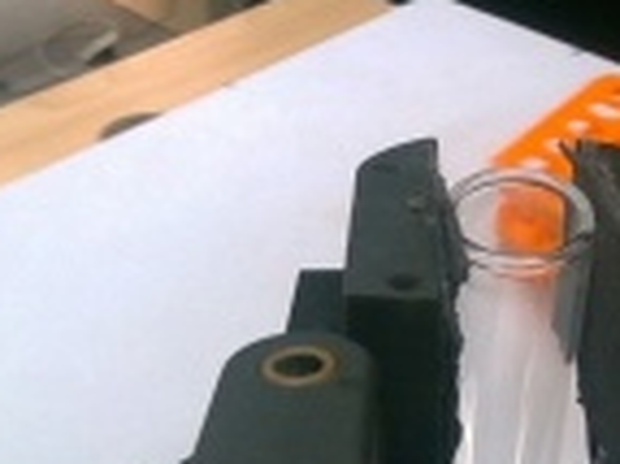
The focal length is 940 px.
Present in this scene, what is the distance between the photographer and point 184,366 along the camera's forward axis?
0.379m

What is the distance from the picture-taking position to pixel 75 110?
0.573 meters

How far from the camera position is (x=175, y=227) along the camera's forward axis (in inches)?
17.78

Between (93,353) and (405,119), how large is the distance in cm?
23.1

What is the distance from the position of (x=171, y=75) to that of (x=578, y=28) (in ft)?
2.767

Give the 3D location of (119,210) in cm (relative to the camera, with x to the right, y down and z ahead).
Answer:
(-9.0, -1.1, 46.2)

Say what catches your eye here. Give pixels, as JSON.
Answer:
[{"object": "clear empty test tube", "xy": [505, 405]}]

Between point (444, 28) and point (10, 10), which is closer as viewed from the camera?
point (444, 28)

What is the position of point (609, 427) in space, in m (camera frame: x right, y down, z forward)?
(0.028, 0.018, 0.087)

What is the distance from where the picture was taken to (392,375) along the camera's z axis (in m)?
0.082

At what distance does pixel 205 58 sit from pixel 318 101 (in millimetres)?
116

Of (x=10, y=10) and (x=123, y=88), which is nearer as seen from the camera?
(x=123, y=88)

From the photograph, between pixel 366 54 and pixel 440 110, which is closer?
pixel 440 110

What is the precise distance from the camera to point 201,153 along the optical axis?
50.3cm

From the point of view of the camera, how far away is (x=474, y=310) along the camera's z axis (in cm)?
8.8

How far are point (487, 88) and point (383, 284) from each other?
0.501 meters

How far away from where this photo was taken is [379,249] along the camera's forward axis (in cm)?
8.6

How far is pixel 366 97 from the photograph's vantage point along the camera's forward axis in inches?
21.74
